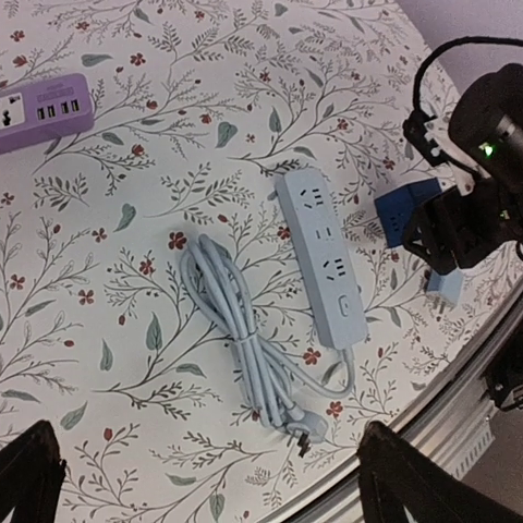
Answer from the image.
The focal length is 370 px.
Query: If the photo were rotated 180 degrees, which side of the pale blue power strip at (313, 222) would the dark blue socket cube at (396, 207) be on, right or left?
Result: Left.
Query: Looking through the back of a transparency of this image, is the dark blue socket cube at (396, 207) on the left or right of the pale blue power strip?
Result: Left.
